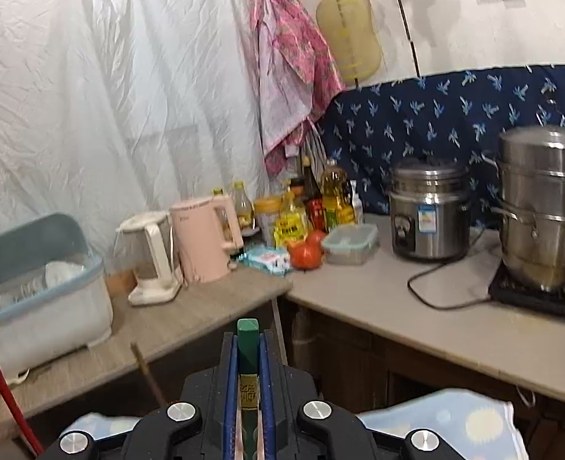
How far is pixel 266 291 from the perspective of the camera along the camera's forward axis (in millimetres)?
870

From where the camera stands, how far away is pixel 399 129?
1.16 meters

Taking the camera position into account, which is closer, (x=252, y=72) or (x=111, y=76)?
(x=111, y=76)

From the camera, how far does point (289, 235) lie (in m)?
1.12

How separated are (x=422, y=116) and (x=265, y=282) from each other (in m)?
0.75

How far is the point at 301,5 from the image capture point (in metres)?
1.22

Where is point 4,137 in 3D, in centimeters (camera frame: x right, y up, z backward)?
(-73.5, 27.2, -68.9)

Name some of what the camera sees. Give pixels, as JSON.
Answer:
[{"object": "green chopstick", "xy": [249, 442]}]

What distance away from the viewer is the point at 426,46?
41.13 inches

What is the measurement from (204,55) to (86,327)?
3.130ft

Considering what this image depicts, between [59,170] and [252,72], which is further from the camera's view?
[252,72]

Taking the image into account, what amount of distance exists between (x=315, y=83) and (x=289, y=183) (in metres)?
0.42

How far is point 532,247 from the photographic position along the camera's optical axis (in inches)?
22.59

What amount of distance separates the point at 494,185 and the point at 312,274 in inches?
26.15

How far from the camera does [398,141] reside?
46.66 inches

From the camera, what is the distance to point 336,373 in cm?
105.5

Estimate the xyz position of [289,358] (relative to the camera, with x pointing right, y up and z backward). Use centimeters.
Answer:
(2.9, -42.4, -110.5)
